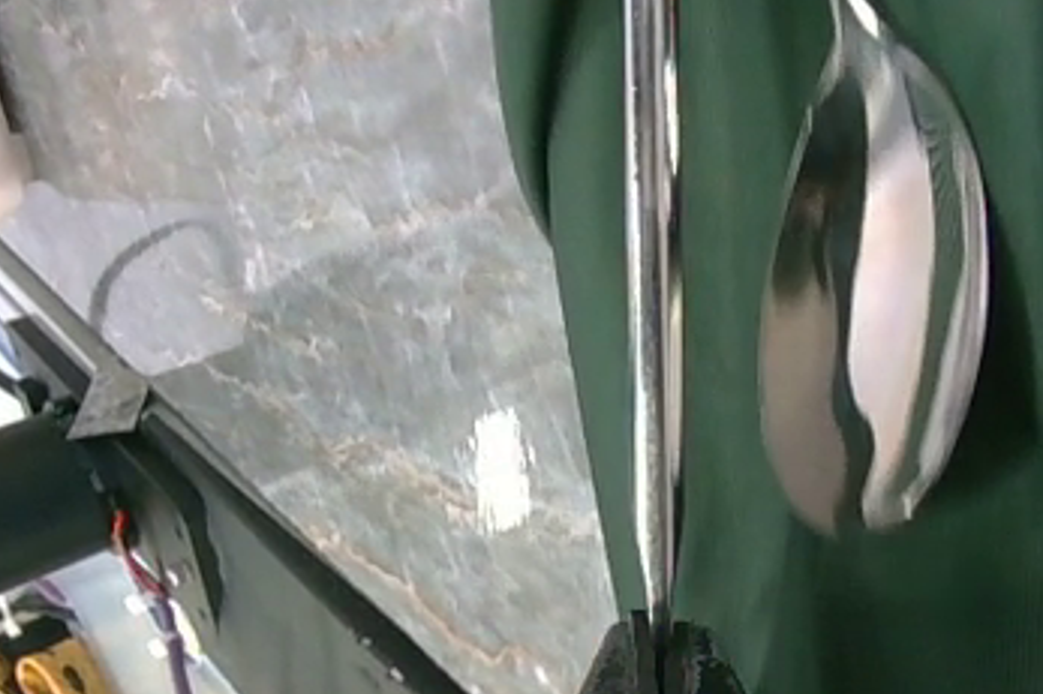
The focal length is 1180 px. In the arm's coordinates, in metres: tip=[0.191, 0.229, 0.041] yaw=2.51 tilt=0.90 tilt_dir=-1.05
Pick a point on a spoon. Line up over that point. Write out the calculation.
Spoon: pixel (879, 274)
Where the gripper would land: (723, 622)
Gap right in the image ≈ 0.020 m
Gap up in the image ≈ 0.053 m
Image right, in the arm's axes = (cos(yaw), sin(yaw)) = (cos(2.51), sin(2.51)) = (-0.807, 0.590)
Image up, in the arm's axes = (-sin(yaw), cos(yaw)) = (-0.590, -0.807)
Move = gap right * image right + gap up * image up = 0.020 * (-0.807, 0.590) + 0.053 * (-0.590, -0.807) = (-0.047, -0.031) m
Target = tip + move = (0.191, 0.229) + (-0.047, -0.031) = (0.144, 0.198) m
Length of the move = sqrt((-0.047)^2 + (-0.031)^2) = 0.056 m
Lined up before the move (within 0.02 m)? 0.056 >= 0.02, so no
